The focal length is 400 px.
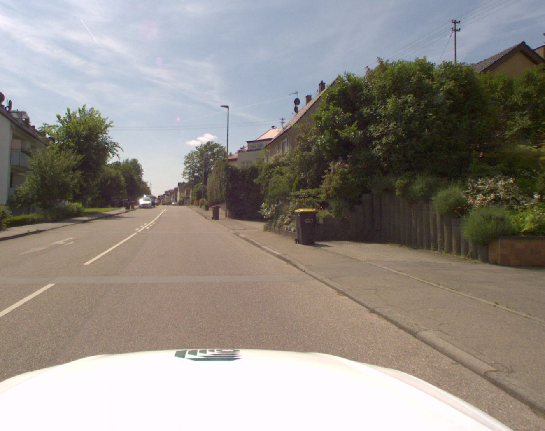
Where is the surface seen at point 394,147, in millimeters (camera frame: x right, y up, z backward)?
(3607, 2086, -13155)

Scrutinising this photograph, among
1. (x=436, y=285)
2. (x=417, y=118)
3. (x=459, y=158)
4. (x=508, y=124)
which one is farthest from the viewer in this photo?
(x=508, y=124)

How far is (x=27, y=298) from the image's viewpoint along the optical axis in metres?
5.69

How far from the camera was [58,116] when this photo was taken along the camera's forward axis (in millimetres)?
31649

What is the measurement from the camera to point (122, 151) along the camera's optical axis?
33542mm

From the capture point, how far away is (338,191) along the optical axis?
14381 mm

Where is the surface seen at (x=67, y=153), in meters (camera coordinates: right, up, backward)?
(-14.06, 4.15, -25.14)

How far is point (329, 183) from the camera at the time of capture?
48.1 feet

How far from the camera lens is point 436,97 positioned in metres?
12.8

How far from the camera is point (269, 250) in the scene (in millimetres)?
11478

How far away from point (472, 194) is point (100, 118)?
2868 centimetres

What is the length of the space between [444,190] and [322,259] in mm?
4064

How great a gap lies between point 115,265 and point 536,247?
374 inches

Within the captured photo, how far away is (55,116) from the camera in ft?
104

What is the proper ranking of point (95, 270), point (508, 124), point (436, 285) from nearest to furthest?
point (436, 285) < point (95, 270) < point (508, 124)

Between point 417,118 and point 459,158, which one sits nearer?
point 417,118

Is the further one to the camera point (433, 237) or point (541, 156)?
point (541, 156)

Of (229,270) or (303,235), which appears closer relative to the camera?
(229,270)

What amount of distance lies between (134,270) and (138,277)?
85 centimetres

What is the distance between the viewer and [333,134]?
15465mm

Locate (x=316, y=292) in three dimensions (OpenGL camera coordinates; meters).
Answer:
(0.66, -1.26, -6.98)

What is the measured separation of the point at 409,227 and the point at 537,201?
3.06 m

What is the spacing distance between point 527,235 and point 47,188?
80.1 ft
